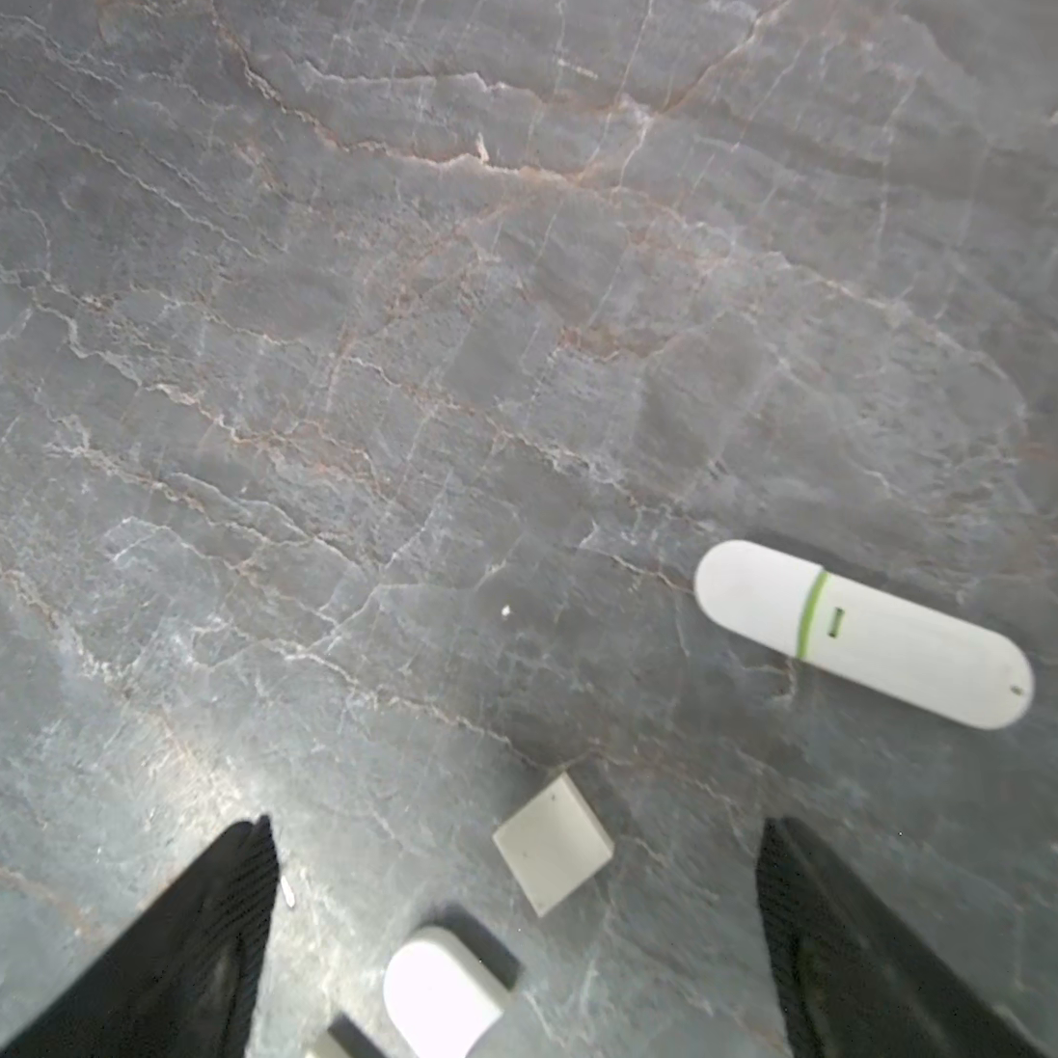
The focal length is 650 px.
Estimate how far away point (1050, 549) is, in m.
0.12
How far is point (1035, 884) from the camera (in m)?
0.12
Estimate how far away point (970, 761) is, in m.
0.12
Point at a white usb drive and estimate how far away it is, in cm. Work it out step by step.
Location: (861, 632)
Endpoints: (847, 679), (881, 591)
Size in the image = sqrt((881 - 847)**2 + (679 - 591)**2) = 94 px
True size ~ 1.7 cm
Depth = focal length * true size / size in the image = 650 * 1.7 / 94 = 11.8 cm
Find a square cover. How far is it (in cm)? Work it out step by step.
Location: (553, 844)
Endpoints: (514, 877), (592, 811)
Size in the image = sqrt((592 - 514)**2 + (877 - 811)**2) = 102 px
True size ~ 1.9 cm
Depth = focal length * true size / size in the image = 650 * 1.9 / 102 = 12.1 cm
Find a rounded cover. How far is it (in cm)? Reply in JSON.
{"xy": [442, 998], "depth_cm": 12.1}
